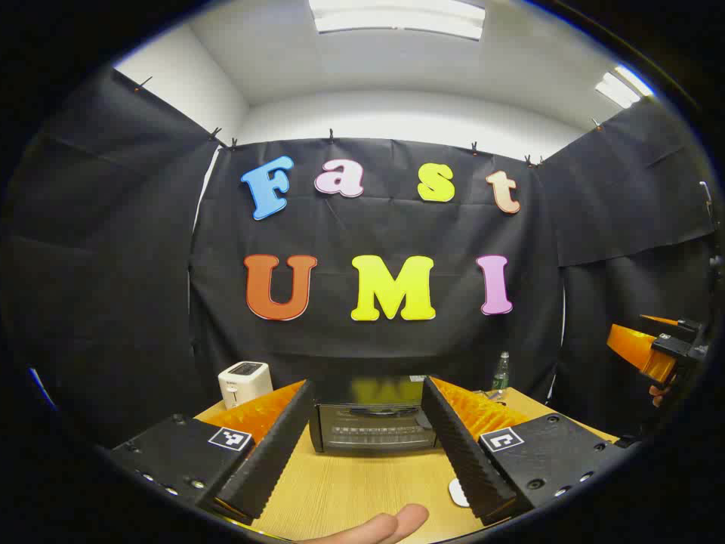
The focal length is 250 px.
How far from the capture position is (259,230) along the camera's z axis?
3.085ft

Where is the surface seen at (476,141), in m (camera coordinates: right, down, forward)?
(0.629, -0.839, 1.059)

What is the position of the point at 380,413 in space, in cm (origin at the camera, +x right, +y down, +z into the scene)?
(3.1, 31.0, 39.1)

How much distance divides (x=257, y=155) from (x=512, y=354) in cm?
158.4

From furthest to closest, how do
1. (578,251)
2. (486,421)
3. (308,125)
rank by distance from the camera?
(308,125) → (578,251) → (486,421)

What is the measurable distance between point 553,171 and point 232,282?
66.02 inches

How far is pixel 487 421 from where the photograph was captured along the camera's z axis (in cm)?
7.7

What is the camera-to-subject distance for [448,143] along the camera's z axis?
1.067 metres

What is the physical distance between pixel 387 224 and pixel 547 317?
0.863 m

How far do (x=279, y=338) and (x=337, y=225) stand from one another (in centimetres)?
55.4

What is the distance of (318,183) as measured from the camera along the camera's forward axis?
38.92 inches

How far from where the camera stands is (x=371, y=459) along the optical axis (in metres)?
0.369

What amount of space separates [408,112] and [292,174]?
91.9cm

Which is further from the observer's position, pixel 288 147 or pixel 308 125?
pixel 308 125

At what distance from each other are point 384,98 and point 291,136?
0.731 m

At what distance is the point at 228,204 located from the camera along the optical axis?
0.936 m

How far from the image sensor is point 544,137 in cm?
108.7

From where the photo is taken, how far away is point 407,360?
0.837m

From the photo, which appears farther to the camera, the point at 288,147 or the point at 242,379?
the point at 288,147

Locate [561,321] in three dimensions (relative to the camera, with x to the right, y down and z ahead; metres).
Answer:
(0.926, 0.256, 0.821)

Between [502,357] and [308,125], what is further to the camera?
[308,125]

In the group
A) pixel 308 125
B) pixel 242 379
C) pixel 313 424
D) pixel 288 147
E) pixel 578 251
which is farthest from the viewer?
pixel 308 125

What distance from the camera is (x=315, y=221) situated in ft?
3.134
